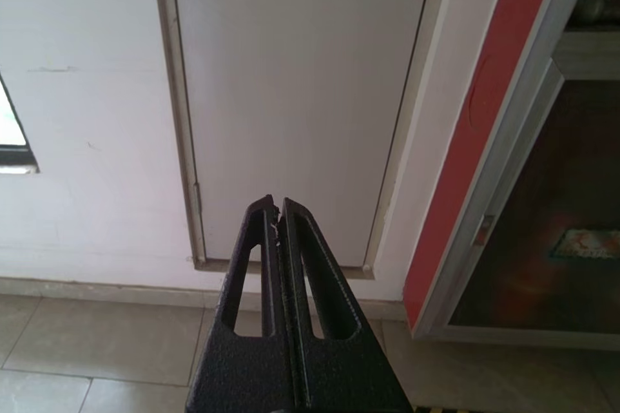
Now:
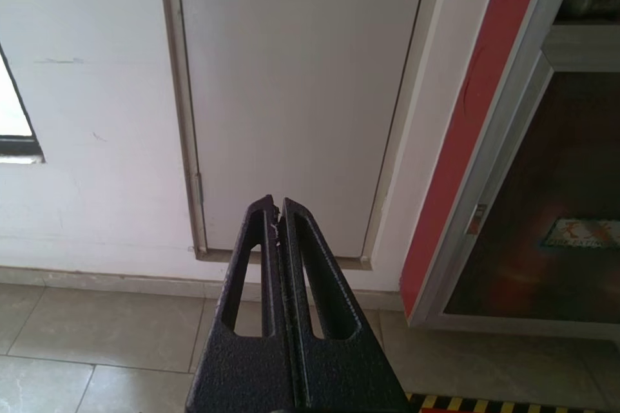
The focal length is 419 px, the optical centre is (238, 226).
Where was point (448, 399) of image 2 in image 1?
[453, 412]
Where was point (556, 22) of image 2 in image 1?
[567, 29]
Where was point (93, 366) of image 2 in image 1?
[90, 380]
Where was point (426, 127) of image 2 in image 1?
[430, 135]
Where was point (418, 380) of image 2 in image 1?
[422, 392]
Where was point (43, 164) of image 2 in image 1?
[37, 174]
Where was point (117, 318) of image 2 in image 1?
[115, 330]
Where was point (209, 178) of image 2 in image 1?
[208, 188]
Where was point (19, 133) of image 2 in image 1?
[13, 142]
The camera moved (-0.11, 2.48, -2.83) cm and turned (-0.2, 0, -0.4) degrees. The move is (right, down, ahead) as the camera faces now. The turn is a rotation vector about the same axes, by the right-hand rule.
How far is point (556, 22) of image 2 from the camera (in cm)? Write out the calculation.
Match in image 1: (567, 29)
Lens distortion: small
Without the rotation = (567, 29) rotated by (0.2, 0, 0.4) degrees = (569, 30)
Parallax in x = 569 - 556 = 13 px
Pixels from centre = 569 - 238 = 331 px
Depth = (focal length * move right - pixels from centre * move ahead) / parallax = (419 * (-0.11) - 331 * (-2.83)) / 13 = (-46.09 - (-936.73)) / 13 = 890.64 / 13 = 68.5 cm
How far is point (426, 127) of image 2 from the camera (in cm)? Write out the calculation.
Match in image 1: (430, 135)
Lens distortion: small
Without the rotation = (430, 135) rotated by (0.2, 0, 0.4) degrees = (431, 135)
Parallax in y = 135 - 127 = 8 px, too small to triangulate
Depth: about 99.6 cm
